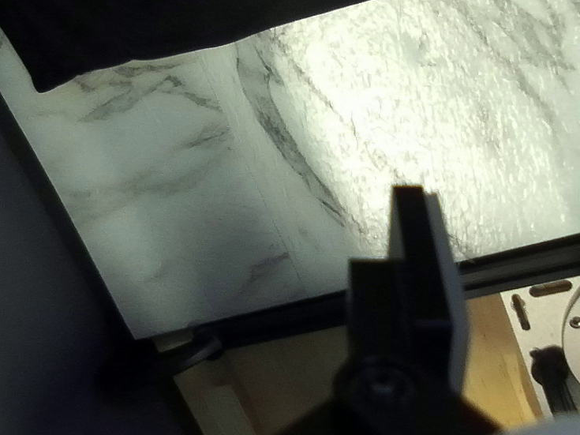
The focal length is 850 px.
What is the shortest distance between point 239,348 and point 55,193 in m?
0.19

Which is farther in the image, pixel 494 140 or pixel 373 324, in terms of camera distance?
pixel 494 140

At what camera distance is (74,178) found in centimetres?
64.4

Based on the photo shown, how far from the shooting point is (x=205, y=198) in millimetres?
620

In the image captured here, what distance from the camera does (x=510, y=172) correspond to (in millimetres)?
548

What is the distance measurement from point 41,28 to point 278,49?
0.534 ft

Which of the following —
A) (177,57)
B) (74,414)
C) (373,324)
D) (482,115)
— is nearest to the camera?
(373,324)

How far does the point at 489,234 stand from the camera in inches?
22.52

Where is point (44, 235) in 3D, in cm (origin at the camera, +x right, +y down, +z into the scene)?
(-18.9, 1.4, 66.6)

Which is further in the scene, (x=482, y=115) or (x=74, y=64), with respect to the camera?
(x=74, y=64)

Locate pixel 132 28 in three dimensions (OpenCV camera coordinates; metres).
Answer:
(-0.103, -0.124, 0.565)

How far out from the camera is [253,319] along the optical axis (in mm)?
653

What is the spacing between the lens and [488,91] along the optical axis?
1.736ft

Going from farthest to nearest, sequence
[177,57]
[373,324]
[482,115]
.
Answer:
[177,57], [482,115], [373,324]

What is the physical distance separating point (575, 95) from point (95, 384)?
16.60 inches

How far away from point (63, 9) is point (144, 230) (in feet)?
0.56

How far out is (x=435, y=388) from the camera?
0.328 feet

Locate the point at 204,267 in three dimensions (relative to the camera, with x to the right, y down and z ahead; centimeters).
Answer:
(-6.4, 3.8, 64.7)

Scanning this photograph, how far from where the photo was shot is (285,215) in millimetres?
609

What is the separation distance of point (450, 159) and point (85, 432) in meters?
0.35

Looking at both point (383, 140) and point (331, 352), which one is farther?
point (331, 352)

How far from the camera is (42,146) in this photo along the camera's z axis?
2.094 feet

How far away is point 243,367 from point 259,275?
9.6cm
